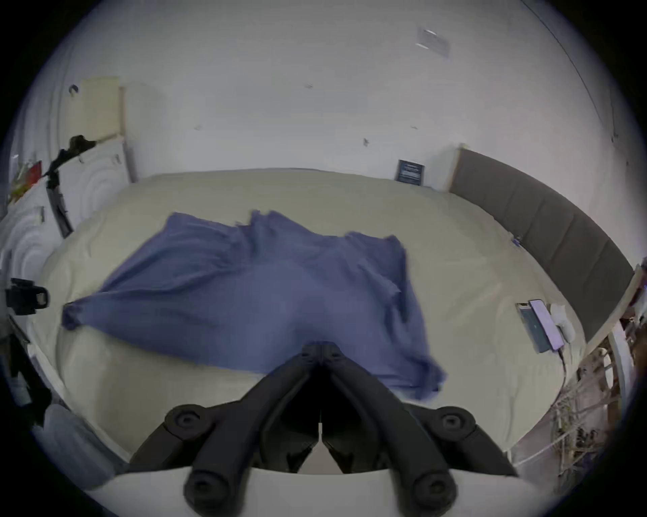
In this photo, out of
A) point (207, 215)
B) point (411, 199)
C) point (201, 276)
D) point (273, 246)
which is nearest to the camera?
point (201, 276)

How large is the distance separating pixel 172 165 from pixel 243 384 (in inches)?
53.62

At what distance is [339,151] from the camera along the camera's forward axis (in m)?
0.95

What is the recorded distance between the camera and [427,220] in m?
0.55

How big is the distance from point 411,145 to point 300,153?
645mm

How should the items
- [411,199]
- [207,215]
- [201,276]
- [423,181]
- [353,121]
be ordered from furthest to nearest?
[423,181]
[353,121]
[411,199]
[207,215]
[201,276]

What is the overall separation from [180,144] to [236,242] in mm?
1089

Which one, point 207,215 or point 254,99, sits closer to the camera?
point 207,215

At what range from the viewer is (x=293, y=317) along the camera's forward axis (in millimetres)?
247

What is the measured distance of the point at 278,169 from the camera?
0.94m

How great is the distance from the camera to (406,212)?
580mm

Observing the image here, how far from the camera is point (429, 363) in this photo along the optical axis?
193mm

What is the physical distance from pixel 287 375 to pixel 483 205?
1064 mm

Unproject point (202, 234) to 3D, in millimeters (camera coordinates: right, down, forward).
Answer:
(-256, -52, 349)

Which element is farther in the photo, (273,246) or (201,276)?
(273,246)

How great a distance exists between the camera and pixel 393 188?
0.81 metres

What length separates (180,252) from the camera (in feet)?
1.00

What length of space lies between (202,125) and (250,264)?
3.532ft

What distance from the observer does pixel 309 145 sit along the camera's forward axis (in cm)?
92.2

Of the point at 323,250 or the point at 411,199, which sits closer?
the point at 323,250

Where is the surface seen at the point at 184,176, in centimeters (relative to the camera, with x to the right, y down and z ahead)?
(-77.7, -46.1, 82.2)

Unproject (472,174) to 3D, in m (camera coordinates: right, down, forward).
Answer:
(0.809, -0.460, 0.764)

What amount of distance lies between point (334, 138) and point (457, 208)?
0.72m
